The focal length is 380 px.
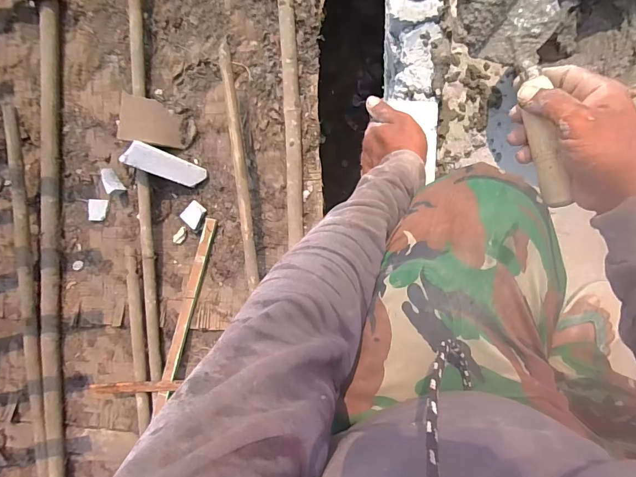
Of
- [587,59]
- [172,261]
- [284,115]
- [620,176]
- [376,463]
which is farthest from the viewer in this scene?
[172,261]

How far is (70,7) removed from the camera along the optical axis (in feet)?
4.55

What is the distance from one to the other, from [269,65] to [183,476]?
4.181 feet

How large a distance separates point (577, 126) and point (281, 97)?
110.1 centimetres

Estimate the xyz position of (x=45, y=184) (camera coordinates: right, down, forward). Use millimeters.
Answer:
(-988, -197, 1432)

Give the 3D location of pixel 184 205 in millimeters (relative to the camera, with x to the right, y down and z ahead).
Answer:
(-477, -118, 1392)

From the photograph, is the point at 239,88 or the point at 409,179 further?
the point at 239,88

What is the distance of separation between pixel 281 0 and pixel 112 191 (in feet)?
2.86

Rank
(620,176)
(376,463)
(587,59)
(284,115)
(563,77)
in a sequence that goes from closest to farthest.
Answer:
(376,463) < (620,176) < (563,77) < (587,59) < (284,115)

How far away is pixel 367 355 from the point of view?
0.38 metres

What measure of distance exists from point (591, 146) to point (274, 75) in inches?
44.65

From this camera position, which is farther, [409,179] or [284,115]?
[284,115]

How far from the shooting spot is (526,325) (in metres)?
0.35

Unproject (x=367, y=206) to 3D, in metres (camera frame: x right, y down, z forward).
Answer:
(0.055, -0.034, 0.410)

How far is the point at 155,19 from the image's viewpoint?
1.35 meters

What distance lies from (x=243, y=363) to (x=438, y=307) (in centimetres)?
18.1

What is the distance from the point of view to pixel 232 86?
115.0 cm

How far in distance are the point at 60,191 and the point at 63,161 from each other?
0.11 metres

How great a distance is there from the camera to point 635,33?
0.59 meters

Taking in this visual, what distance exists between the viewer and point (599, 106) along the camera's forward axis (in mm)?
301

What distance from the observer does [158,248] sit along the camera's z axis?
1389mm

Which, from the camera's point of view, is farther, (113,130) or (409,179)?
(113,130)

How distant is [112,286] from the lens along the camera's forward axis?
1.43 m
